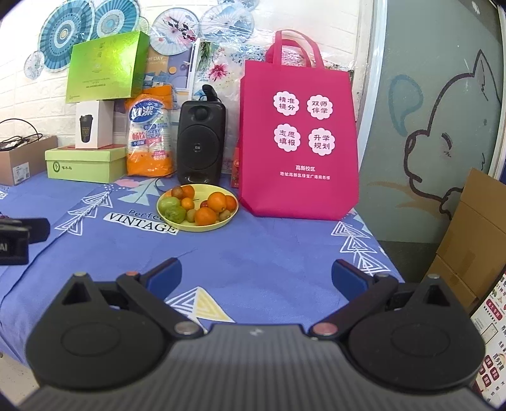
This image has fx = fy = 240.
Input: In an unaltered print of this photo, which half, right or left, should you tell a friend to check for the cardboard box at (106, 69)?
Output: left
Input: Is it false that the cardboard box at (106, 69) sits left of the photo's centre?
Output: no
